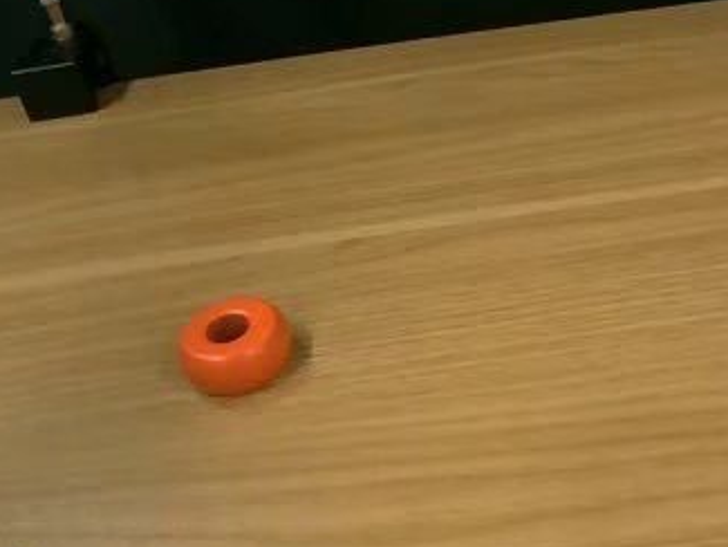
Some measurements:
### quick check: the spot at pixel (299, 48) or the spot at pixel (5, 442) closer to cam?
The spot at pixel (5, 442).

### How far from the camera would you say the spot at pixel (110, 444) is? Use centimeters.
Around 33.2 centimeters.

### What is the distance between the camera and the spot at pixel (162, 319)? Use centimeters.
Around 39.1 centimeters.

### which is nearer, the spot at pixel (160, 193) or the spot at pixel (216, 514)
The spot at pixel (216, 514).

### What's the camera depth reading for the spot at pixel (68, 258)? Use centimeters.
Around 44.6 centimeters.

### How much distance lies between the spot at pixel (68, 258) and the spot at pixel (110, 444), point to point? Use centimeters.
Around 14.4 centimeters.

### Quick check: how far is the spot at pixel (5, 442) from the spot at pixel (299, 48)? Use centimeters.
Around 46.7 centimeters.

### Determine the distance from the spot at pixel (162, 319) to the spot at pixel (216, 514). Use centimeters.
Around 12.0 centimeters.

